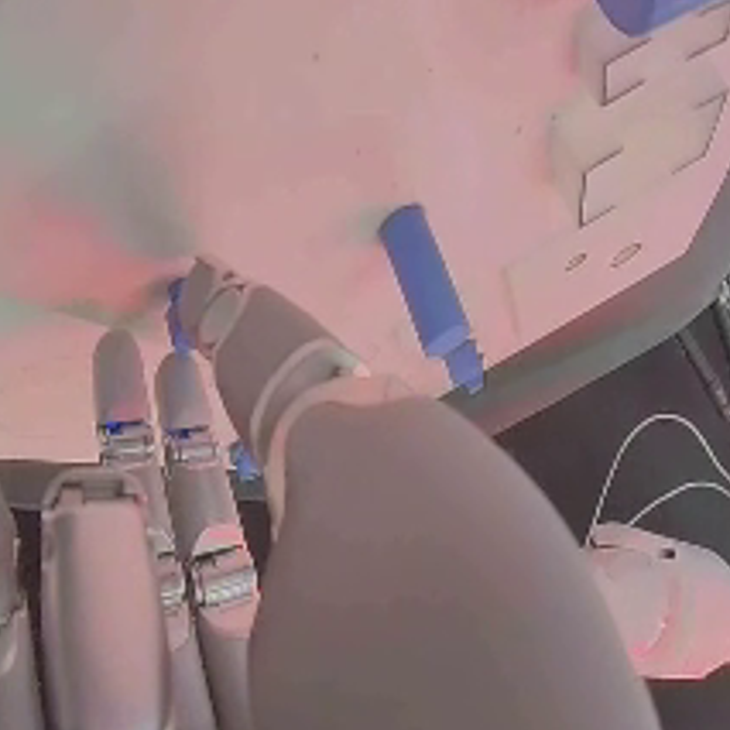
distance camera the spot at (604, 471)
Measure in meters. It's about 0.731 m away.
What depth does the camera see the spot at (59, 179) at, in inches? Its depth is about 3.6 in.
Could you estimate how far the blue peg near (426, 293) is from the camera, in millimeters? That's 144 mm.
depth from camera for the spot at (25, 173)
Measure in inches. Close to 3.3 in.
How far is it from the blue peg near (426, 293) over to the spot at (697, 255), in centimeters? Straight line: 38.2 cm.
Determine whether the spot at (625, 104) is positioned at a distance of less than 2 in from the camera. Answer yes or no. No
